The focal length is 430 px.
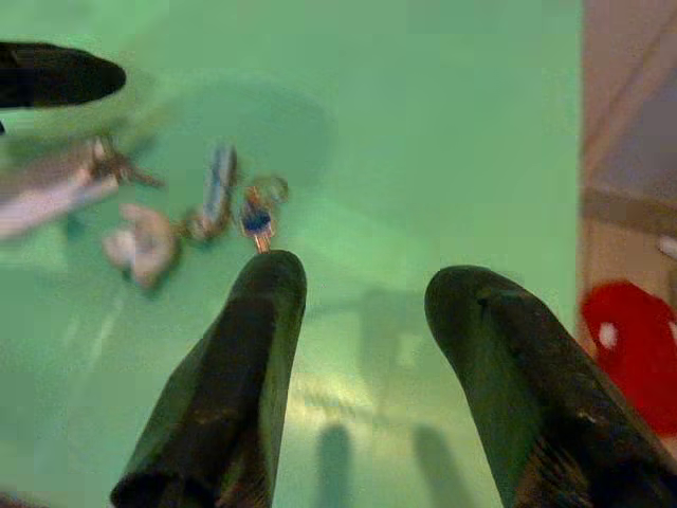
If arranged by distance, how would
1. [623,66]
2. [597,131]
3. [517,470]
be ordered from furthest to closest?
[597,131], [623,66], [517,470]

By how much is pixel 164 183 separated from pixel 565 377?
236 mm

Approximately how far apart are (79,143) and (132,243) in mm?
109

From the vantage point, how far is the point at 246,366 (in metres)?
0.061

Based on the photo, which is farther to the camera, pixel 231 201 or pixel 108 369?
pixel 231 201

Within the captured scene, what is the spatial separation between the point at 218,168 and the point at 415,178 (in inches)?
4.45

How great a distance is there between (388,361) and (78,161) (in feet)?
0.712

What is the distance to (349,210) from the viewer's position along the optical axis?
0.776 ft

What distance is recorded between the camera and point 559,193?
24.4cm

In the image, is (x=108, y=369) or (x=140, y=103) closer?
(x=108, y=369)

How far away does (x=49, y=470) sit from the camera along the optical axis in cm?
17.2

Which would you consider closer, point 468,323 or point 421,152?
point 468,323

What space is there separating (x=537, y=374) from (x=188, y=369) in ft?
0.168

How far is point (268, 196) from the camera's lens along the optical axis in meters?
0.240

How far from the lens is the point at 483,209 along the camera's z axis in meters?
0.237

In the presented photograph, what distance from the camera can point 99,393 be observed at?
18.6 cm

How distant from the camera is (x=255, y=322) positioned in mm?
68

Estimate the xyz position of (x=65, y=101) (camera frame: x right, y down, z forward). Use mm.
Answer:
(-153, -85, 239)

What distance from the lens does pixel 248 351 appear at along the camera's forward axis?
6.3 cm

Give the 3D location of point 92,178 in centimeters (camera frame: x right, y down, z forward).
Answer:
(-14.3, -4.3, 24.9)

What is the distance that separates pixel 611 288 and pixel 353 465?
80.1 cm

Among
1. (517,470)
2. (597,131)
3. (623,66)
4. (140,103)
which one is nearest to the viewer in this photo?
(517,470)

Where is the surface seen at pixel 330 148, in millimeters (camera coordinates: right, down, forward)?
(-4, -63, 260)
